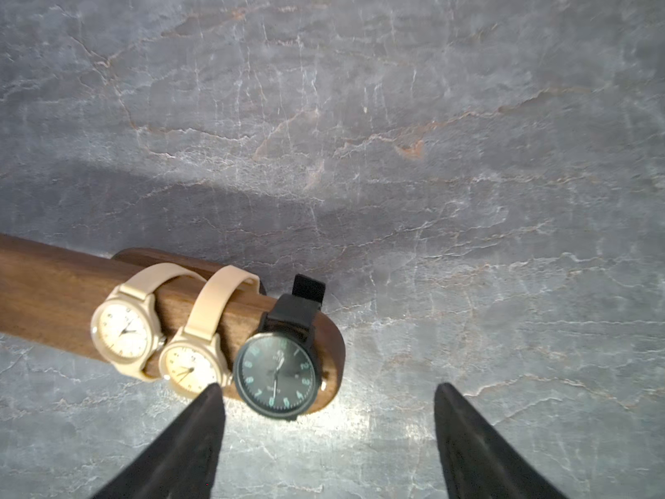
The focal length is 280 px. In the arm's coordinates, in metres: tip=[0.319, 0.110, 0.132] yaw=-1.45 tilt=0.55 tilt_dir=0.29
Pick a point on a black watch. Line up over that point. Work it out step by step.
Black watch: pixel (277, 375)
Spot straight below the gripper: (335, 366)
Error right in the picture ≈ -0.026 m
Error up in the picture ≈ -0.003 m
Picture right, in the arm's axes = (cos(yaw), sin(yaw)) = (cos(-1.45), sin(-1.45)) = (0.121, -0.993)
Picture up, in the arm's axes = (-sin(yaw), cos(yaw)) = (0.993, 0.121)
Move = error right × picture right + error up × picture up = -0.026 × (0.121, -0.993) + (-0.003) × (0.993, 0.121) = (-0.006, 0.025) m
Goal = tip + move = (0.319, 0.110) + (-0.006, 0.025) = (0.313, 0.135) m
Length of the move = √((-0.006)² + 0.025²) = 0.026 m
Lined up to begin with (within 0.02 m)? 0.026 ≥ 0.02, so no
